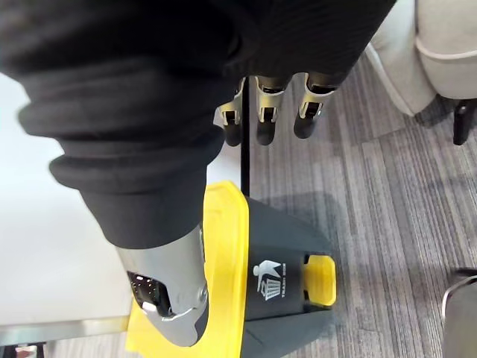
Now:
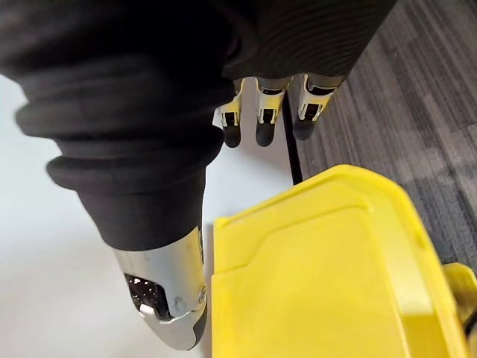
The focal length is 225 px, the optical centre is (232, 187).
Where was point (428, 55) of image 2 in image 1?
[349, 81]
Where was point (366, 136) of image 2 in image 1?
[298, 141]
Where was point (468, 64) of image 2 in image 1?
[373, 93]
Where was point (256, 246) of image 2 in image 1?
hidden
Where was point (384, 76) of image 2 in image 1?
hidden
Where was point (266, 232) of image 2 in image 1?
hidden
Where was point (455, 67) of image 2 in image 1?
[364, 94]
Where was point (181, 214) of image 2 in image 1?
on the gripper
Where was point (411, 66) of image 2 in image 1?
hidden
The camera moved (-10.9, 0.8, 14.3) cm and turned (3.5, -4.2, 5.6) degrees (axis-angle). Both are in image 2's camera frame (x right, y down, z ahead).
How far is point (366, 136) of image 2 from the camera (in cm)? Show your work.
In image 1: (298, 141)
Lens distortion: small
With the camera's turn undone = (298, 141) rotated by (-3.5, 4.2, -5.6) degrees = (311, 147)
Parallax in x = 311 - 366 = -55 px
Pixels from centre = 311 - 232 = 79 px
Depth = (focal length * move right - pixels from centre * move ahead) / parallax = (225 * (-10.9) - 79 * 14.3) / (-55) = (-2452.5 - 1129.7) / (-55) = -3582.2 / (-55) = 65.1 cm
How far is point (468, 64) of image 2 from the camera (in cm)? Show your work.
In image 1: (373, 93)
Lens distortion: too large to triangulate
Depth by eye: about 50.0 cm
